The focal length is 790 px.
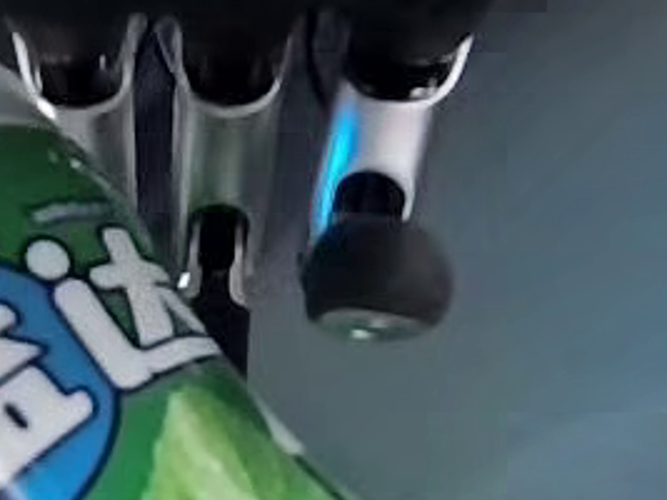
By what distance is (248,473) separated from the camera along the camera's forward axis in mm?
74

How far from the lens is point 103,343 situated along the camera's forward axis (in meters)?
0.08

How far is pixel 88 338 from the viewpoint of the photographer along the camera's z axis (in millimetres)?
77

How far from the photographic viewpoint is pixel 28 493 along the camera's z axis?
6.9 centimetres

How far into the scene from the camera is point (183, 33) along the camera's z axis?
99 millimetres

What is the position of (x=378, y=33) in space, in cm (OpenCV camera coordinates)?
(0.4, -2.3, 9.7)

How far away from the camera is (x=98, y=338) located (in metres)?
0.08

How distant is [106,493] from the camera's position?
0.07 meters

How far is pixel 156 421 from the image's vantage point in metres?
0.07

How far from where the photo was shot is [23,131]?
9.0cm
